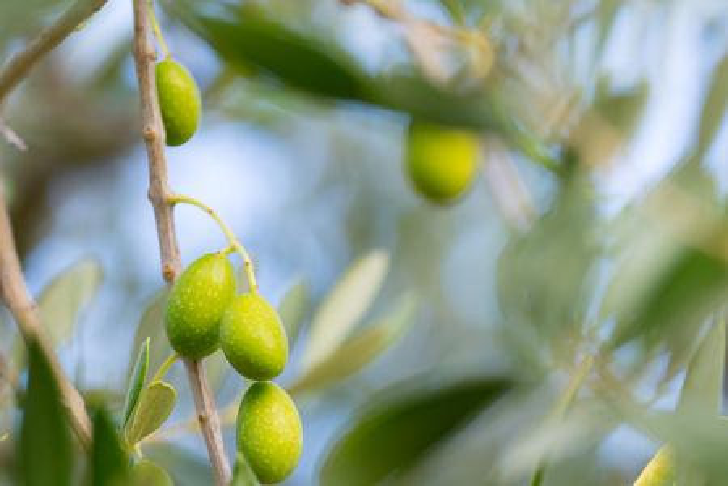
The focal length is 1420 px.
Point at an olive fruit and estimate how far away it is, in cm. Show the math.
Location: (199, 305)
Opposite edges: (183, 355), (217, 255)
Apparent span = sqrt((217 - 183)^2 + (355 - 255)^2) = 106 px
True span ≈ 2.1 cm
Depth = focal length * true span / apparent span = 1420 * 2.1 / 106 = 28.1 cm
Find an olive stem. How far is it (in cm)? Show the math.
Location: (227, 234)
Opposite edges: (182, 195), (256, 292)
Apparent span = sqrt((256 - 182)^2 + (292 - 195)^2) = 122 px
True span ≈ 2.4 cm
Depth = focal length * true span / apparent span = 1420 * 2.4 / 122 = 27.9 cm
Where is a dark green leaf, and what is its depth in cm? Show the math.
Location: (136, 381)
Opposite edges: (123, 426), (148, 337)
Apparent span = sqrt((148 - 123)^2 + (426 - 337)^2) = 92 px
True span ≈ 1.7 cm
Depth = focal length * true span / apparent span = 1420 * 1.7 / 92 = 26.2 cm
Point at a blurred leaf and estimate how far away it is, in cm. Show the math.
Location: (361, 347)
Opposite edges: (292, 394), (418, 302)
Apparent span = sqrt((418 - 292)^2 + (394 - 302)^2) = 156 px
True span ≈ 4.0 cm
Depth = focal length * true span / apparent span = 1420 * 4.0 / 156 = 36.4 cm
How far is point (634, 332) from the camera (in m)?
0.319
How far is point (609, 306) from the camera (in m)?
0.330
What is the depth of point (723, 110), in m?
0.345
